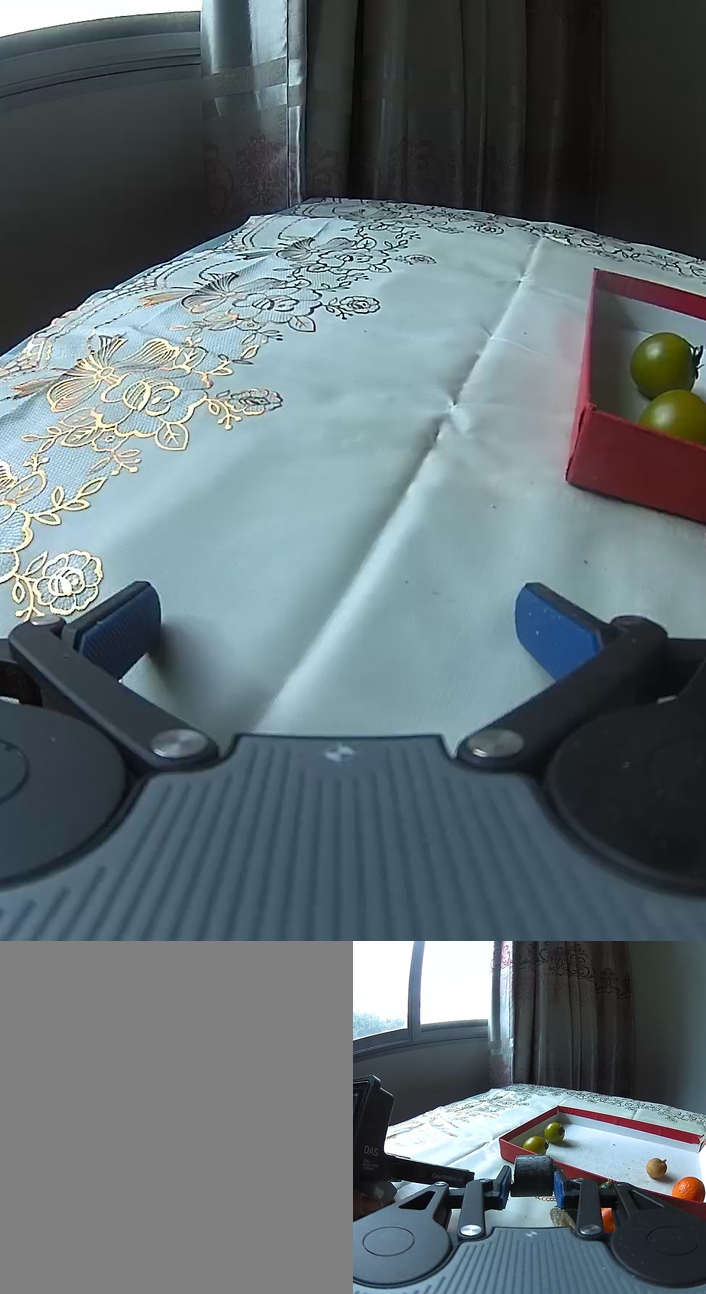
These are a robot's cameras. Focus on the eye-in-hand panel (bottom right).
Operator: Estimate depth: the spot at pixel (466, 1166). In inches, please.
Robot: 11.4 inches.
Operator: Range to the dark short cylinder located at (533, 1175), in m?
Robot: 0.121 meters.
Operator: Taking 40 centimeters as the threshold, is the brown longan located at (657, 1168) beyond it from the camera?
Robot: No.
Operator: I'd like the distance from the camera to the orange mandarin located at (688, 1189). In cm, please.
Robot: 15.7 centimeters.
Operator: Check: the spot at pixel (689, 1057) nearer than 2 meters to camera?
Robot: Yes.
